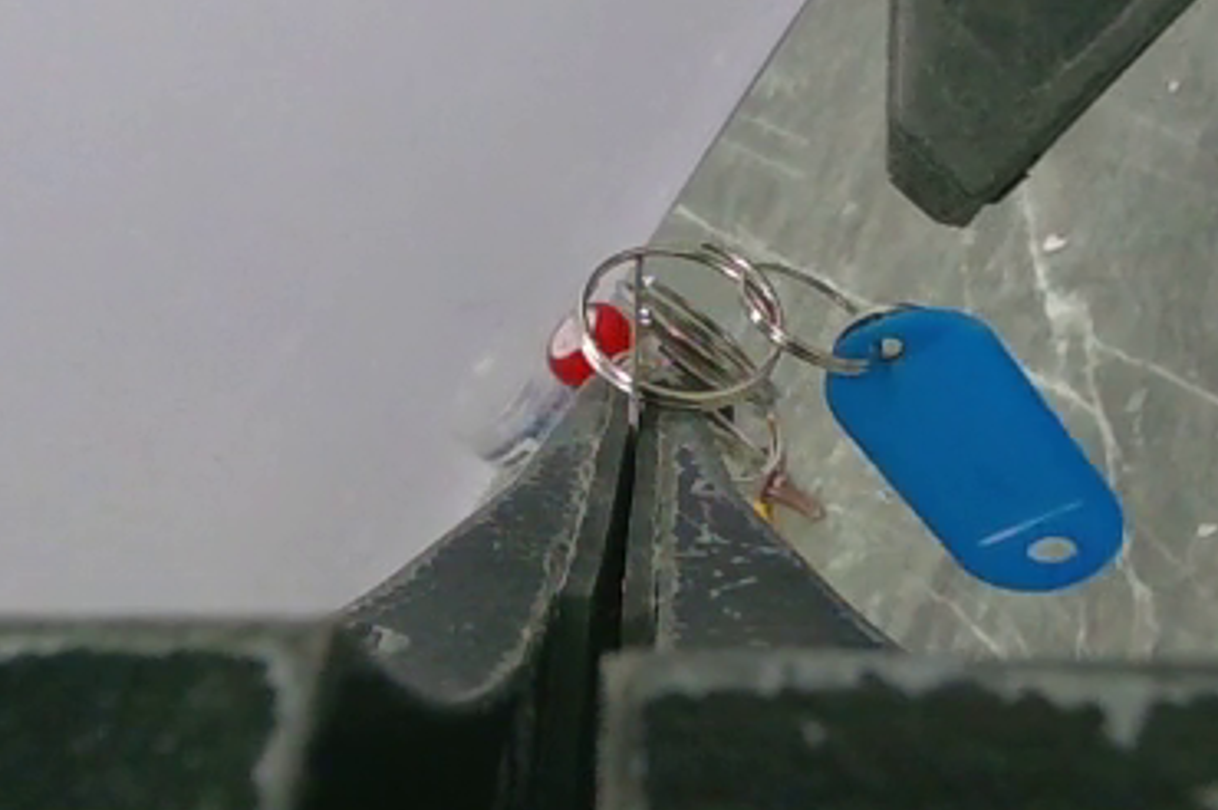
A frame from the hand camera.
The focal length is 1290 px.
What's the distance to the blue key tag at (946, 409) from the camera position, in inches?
5.9 in
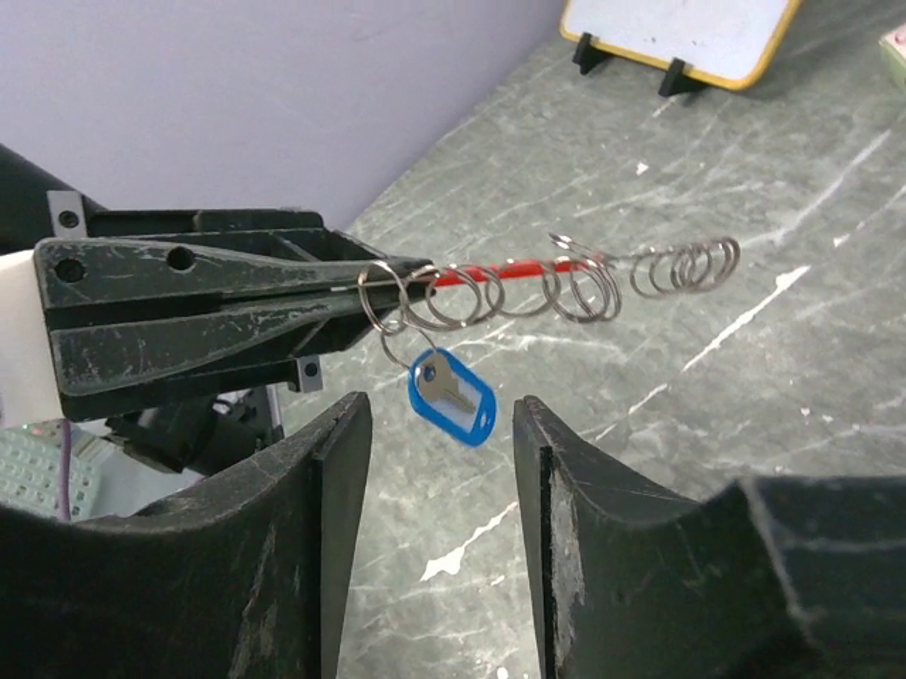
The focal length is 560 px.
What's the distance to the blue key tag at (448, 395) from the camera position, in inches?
6.7 in
